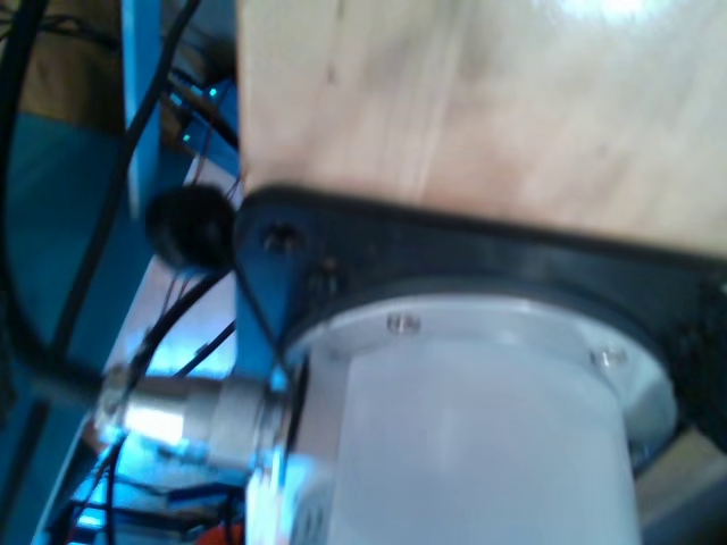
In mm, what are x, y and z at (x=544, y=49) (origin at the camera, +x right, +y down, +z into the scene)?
(36, -44, 135)

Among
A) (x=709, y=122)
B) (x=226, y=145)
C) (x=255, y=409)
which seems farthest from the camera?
(x=226, y=145)

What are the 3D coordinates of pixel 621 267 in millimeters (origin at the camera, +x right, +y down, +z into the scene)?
(64, -2, 171)

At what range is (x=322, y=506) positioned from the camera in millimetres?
183

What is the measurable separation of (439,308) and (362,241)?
0.026 m

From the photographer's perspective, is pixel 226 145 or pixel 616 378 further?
pixel 226 145

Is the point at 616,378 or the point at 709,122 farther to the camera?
the point at 616,378

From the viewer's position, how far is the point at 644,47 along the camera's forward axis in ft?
0.436

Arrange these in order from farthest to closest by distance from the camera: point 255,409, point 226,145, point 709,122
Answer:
point 226,145 > point 255,409 > point 709,122

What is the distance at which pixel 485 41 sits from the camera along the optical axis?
13.5cm

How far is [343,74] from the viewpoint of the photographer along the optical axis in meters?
0.144

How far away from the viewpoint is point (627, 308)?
18.1 centimetres

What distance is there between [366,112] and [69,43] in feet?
3.592

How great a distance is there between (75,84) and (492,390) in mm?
1152

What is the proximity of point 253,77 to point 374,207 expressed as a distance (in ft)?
0.141

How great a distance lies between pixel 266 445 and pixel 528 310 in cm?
8.3

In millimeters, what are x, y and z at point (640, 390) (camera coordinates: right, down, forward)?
(78, 31, 194)

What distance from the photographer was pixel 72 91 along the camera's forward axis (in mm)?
1164

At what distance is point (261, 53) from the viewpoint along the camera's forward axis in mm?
143

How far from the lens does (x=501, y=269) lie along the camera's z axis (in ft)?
0.576

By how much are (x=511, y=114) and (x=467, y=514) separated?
9.4cm

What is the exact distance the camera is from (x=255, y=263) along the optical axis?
187mm

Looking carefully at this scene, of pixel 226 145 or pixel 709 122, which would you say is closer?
pixel 709 122
